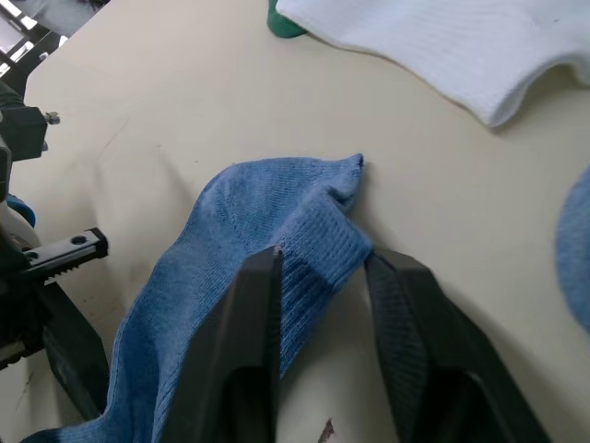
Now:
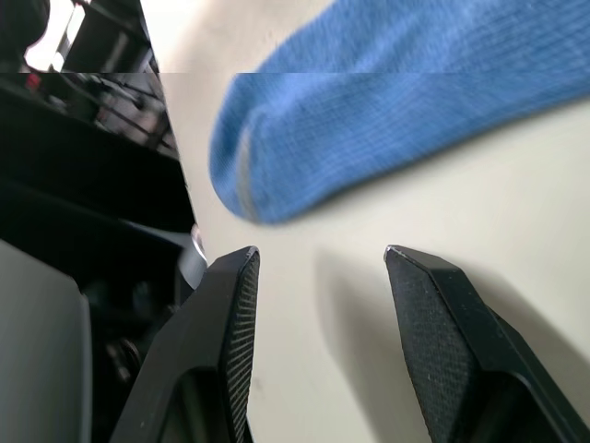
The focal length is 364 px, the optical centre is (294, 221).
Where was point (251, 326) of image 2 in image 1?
on the gripper
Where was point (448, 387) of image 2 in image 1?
on the gripper
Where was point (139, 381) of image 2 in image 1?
on the gripper
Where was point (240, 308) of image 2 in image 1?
on the gripper
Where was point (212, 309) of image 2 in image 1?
on the gripper
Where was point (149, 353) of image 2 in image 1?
on the gripper
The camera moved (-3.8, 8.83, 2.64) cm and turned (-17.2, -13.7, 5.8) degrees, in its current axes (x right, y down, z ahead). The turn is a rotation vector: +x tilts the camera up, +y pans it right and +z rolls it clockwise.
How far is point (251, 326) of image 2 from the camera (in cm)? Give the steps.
In image 1: it moves with the camera, so can't triangulate
Estimated depth ≈ 8.2 cm
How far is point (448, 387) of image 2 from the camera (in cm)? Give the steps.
In image 1: it moves with the camera, so can't triangulate
Estimated depth ≈ 6.4 cm
